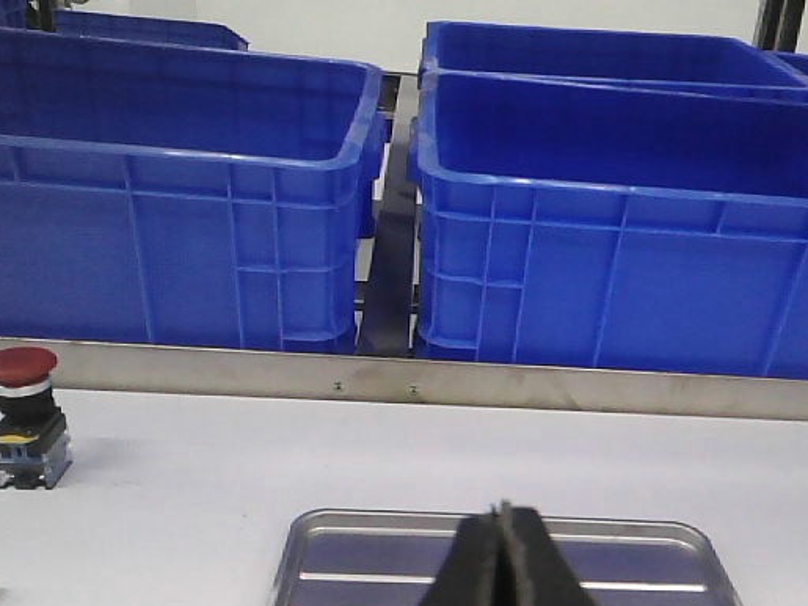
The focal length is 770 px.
Measured from the fingertips, the grey metal tray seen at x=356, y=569 is 31 cm away.
